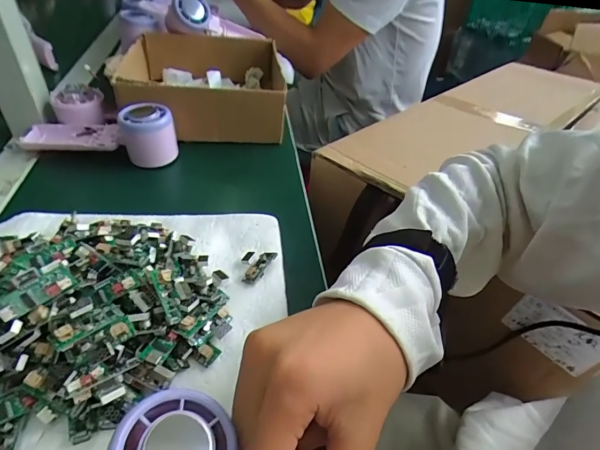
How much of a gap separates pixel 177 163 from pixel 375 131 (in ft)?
0.975

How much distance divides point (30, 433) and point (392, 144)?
23.03 inches

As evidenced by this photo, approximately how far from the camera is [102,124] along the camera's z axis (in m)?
0.449

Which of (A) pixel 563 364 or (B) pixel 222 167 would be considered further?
(B) pixel 222 167

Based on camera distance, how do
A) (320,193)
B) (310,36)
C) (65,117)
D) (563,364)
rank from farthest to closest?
1. (310,36)
2. (320,193)
3. (65,117)
4. (563,364)

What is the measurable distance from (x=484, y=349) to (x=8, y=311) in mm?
434

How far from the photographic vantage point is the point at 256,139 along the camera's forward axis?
491 mm

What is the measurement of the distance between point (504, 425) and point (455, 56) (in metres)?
2.306

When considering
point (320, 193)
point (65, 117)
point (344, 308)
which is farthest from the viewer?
point (320, 193)

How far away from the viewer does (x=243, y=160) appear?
0.485 metres

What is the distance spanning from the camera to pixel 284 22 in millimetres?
703

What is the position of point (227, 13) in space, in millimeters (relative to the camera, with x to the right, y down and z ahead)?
(-148, -432, 780)

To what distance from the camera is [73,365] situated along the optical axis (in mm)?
228

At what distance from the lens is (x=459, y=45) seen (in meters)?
2.112

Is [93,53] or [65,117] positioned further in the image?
[93,53]

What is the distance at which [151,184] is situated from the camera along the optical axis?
0.441 metres

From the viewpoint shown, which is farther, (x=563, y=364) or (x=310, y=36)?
(x=310, y=36)

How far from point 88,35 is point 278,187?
0.611 meters

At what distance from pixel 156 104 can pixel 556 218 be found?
0.399 m

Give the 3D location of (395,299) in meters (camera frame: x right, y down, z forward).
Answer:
(0.055, 0.043, 0.220)

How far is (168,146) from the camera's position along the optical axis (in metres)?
0.437

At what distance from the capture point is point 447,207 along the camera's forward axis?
291mm

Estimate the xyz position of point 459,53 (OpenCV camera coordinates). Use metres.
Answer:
(0.911, -0.981, 2.186)
